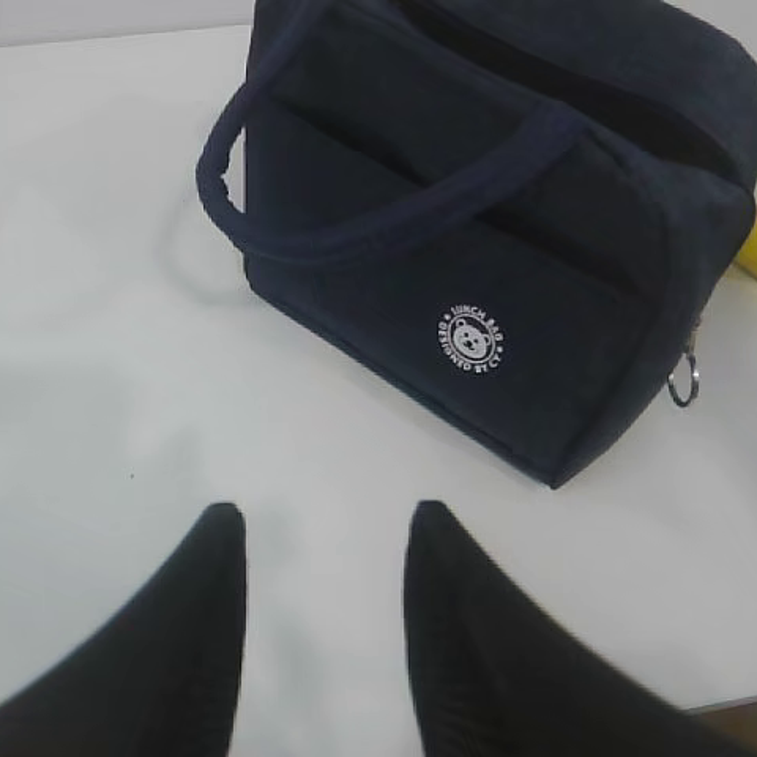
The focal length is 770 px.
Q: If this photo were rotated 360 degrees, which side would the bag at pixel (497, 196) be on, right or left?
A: right
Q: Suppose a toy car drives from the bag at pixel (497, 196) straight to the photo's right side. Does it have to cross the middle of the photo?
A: no
